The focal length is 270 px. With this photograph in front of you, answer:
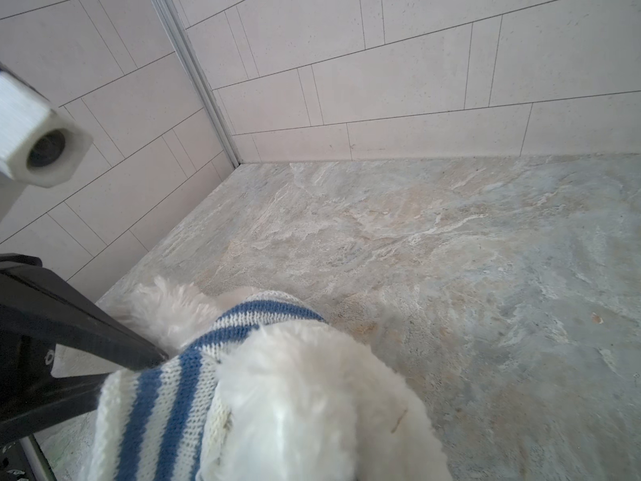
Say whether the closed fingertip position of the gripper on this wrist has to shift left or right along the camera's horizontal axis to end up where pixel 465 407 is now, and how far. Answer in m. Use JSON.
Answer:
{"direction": "right", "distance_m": 0.147}

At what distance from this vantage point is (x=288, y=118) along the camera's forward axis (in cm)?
71.3

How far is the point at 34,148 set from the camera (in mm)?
103

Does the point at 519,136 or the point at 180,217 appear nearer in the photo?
the point at 519,136

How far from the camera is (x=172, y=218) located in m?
0.734

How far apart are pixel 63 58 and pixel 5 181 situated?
64.2 cm

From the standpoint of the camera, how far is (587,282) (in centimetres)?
32.4

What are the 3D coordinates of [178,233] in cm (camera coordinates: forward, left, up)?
(64.1, 35.2, 1.5)

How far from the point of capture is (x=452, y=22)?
473mm

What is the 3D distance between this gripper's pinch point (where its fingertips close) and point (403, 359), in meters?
0.248

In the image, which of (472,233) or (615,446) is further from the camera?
(472,233)

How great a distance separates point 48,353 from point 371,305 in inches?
12.63

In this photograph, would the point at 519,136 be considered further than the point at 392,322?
Yes

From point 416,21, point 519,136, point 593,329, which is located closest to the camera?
point 593,329

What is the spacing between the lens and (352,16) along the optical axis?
523 mm

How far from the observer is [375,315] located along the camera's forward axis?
35.3cm

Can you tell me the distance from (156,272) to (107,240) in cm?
17.4

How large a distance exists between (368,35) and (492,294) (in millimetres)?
470

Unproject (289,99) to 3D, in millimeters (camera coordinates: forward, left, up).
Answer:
(680, 81, 320)

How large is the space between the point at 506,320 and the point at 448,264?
94mm

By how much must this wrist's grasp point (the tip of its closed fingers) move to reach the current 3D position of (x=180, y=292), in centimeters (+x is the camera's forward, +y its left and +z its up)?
(5.6, 7.1, 2.9)

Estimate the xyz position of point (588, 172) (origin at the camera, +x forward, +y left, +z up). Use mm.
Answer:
(445, -394, 93)

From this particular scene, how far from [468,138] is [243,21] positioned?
0.531 meters

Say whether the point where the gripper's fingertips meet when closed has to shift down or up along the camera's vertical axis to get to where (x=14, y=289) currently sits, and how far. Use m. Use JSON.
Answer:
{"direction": "up", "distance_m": 0.039}

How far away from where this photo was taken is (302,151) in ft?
2.476

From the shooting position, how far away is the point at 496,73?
1.601 ft

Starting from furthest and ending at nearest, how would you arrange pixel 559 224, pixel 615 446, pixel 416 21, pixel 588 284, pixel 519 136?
pixel 519 136 → pixel 416 21 → pixel 559 224 → pixel 588 284 → pixel 615 446
